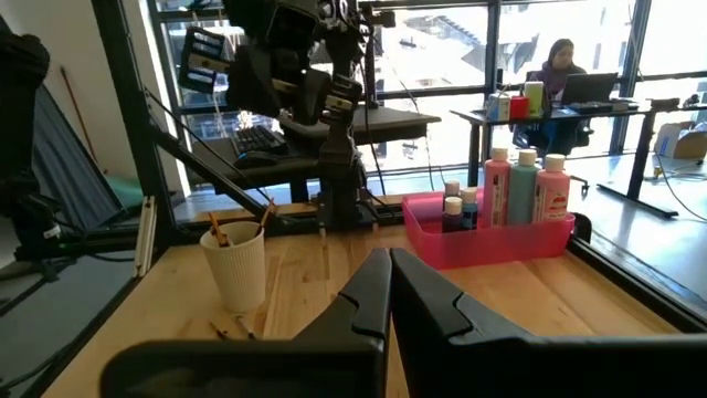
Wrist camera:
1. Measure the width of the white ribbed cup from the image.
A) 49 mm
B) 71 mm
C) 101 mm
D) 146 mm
B) 71 mm
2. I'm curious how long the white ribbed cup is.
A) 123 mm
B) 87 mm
A) 123 mm
